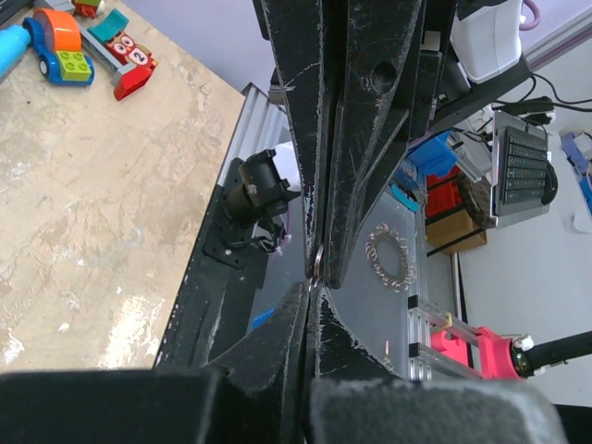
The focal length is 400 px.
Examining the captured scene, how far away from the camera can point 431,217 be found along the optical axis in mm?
2208

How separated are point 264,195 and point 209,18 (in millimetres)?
373

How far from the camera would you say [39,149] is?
51.7 centimetres

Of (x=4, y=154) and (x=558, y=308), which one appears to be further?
(x=558, y=308)

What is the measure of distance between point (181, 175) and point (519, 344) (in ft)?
2.937

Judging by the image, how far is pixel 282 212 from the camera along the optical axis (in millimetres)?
594

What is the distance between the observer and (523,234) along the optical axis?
2621mm

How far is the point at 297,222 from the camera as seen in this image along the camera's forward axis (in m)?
0.760

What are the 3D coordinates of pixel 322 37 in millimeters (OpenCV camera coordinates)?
(9, -59, 126)

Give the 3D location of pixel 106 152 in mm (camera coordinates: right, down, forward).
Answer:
(-260, -97, 574)

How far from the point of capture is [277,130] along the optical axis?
830 mm

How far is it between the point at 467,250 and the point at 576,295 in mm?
804

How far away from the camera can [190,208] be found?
0.627m

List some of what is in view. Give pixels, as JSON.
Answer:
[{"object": "thin metal keyring", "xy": [317, 264]}]

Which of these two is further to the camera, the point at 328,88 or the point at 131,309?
the point at 131,309

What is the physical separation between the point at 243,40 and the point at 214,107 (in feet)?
0.459

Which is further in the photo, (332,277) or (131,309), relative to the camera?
(131,309)

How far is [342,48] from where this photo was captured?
13.1 cm
